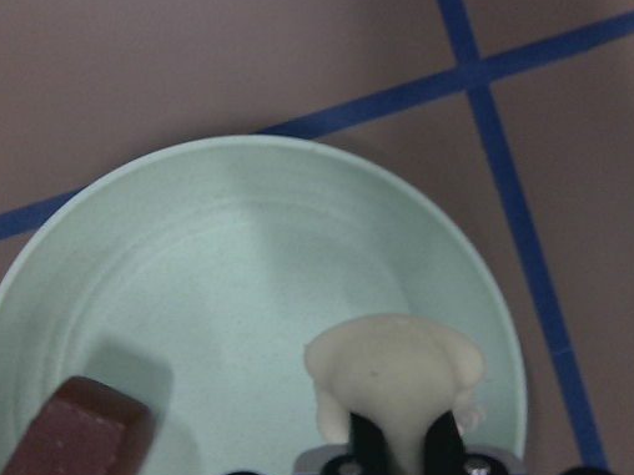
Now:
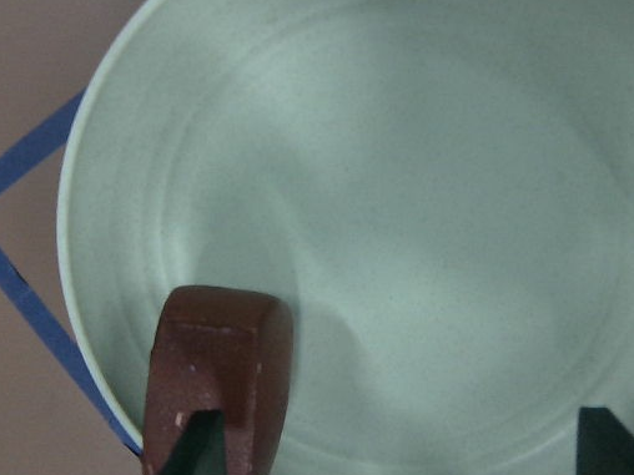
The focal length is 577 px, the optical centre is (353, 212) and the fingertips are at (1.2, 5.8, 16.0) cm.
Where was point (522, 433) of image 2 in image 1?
out of view
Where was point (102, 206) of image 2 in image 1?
[32, 299]
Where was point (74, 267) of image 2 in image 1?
out of view
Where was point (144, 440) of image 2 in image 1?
out of view
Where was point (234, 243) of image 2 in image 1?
[127, 356]
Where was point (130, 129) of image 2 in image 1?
[79, 244]
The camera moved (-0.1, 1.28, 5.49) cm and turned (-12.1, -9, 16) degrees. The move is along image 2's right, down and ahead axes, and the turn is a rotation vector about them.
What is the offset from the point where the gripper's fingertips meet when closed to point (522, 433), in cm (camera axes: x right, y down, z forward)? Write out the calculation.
In image 1: out of view, so can't triangulate
Estimated depth ≈ 18.1 cm
Right of the camera = (x - centre x) * depth / focal length = (522 - 353) * 18.1 / 577 = 5.3 cm
Down from the camera = (y - centre y) * depth / focal length = (433 - 212) * 18.1 / 577 = 6.9 cm
From the fingertips = (right, down, depth) - fingertips = (5.3, 6.9, 18.1) - (1.2, 5.8, 16.0) = (4.1, 1.1, 2.1) cm
If I closed now, would that point be between the fingertips? no
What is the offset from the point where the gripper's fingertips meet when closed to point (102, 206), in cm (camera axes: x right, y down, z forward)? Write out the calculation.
In image 1: (32, 299)
Lens distortion: small
With the camera's turn undone = (32, 299) rotated by (12.1, 9, -16) degrees = (163, 242)
Shift in x = 163 - 102 = 61 px
Pixels from centre = 163 - 353 = -190 px
Depth = (focal length * move right - pixels from centre * move ahead) / shift = (577 * (-0.1) - (-190) * 5.49) / 61 = (-57.7 - (-1043.1)) / 61 = 985.4 / 61 = 16.2 cm
Right of the camera = (x - centre x) * depth / focal length = (102 - 353) * 16.2 / 577 = -7.0 cm
Down from the camera = (y - centre y) * depth / focal length = (206 - 212) * 16.2 / 577 = -0.2 cm
From the fingertips = (right, down, depth) - fingertips = (-7.0, -0.2, 16.2) - (1.2, 5.8, 16.0) = (-8.2, -6.0, 0.2) cm
If I closed now, would that point be between the fingertips? no
